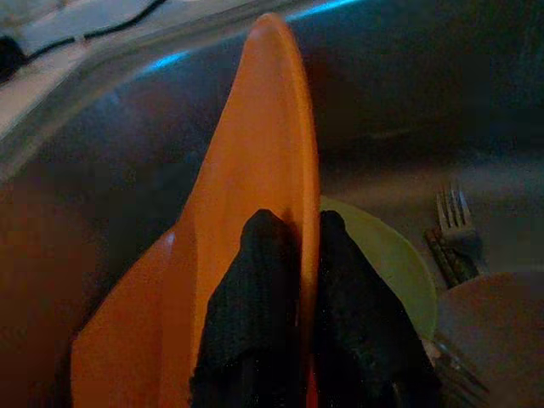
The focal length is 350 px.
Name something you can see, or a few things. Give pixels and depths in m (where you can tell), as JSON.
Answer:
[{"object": "fork", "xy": [455, 226], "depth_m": 0.273}, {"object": "pale green plate", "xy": [382, 255]}]

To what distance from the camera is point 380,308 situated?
0.06 meters

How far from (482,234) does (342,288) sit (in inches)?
10.07

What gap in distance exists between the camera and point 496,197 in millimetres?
277

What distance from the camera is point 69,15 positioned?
0.35m

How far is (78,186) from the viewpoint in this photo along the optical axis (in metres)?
0.26

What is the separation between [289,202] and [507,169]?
10.22 inches

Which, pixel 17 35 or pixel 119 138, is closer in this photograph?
pixel 119 138

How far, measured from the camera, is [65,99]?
0.26m

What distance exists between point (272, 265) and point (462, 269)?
24.0 centimetres

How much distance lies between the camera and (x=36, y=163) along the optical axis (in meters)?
0.23

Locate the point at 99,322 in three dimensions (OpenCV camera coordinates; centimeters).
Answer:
(-12.7, 9.0, 25.0)

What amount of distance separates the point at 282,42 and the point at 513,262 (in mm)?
245

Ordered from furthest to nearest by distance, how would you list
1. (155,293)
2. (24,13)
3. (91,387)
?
(24,13) → (155,293) → (91,387)

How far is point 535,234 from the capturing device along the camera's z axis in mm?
255

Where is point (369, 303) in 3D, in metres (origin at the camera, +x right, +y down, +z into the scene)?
(0.018, 0.019, 0.061)

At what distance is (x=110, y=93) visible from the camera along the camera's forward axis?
26.5 centimetres

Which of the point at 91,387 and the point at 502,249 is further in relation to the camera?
the point at 502,249
